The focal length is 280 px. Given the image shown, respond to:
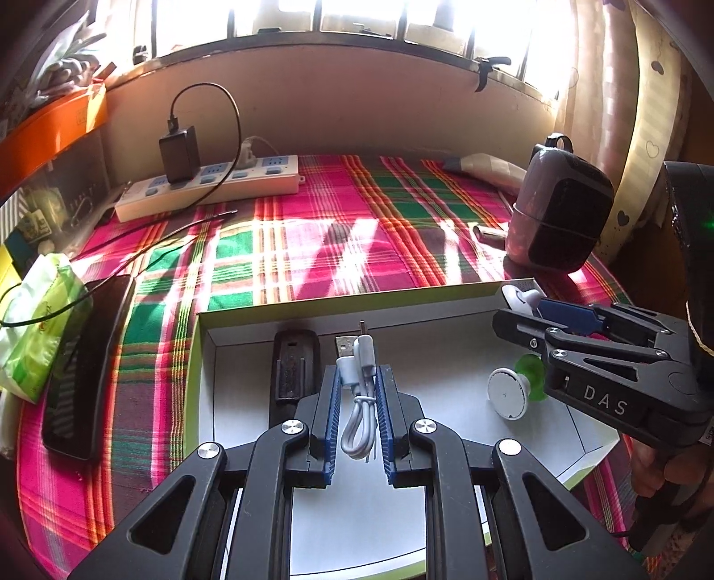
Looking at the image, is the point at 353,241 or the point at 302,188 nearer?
the point at 353,241

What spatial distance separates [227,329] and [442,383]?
135 millimetres

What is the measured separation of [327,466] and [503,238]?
29.6 centimetres

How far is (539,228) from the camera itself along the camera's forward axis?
20.7 centimetres

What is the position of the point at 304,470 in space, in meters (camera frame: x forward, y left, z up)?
(0.063, 0.014, -0.045)

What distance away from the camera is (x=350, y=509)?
0.361 feet

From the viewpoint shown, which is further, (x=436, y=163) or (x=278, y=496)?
(x=436, y=163)

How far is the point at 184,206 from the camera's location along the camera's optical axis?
0.267 m

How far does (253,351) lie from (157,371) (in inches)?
2.82

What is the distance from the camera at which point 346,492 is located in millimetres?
116

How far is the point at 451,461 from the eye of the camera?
0.061 metres

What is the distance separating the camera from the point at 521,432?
14.1 centimetres

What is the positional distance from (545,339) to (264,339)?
15.9cm

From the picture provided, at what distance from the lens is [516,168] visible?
0.359 m

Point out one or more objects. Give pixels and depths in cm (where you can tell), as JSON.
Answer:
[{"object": "black phone", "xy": [85, 366]}, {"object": "white power strip", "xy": [208, 183], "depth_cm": 26.4}, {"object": "green tissue pack", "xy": [36, 326]}, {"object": "coiled white USB cable", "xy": [357, 384]}]

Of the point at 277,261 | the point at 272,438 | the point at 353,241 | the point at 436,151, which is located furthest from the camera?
the point at 436,151

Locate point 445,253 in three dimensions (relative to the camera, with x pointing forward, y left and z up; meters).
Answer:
(0.252, -0.085, 0.048)

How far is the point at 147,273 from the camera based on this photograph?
198 mm
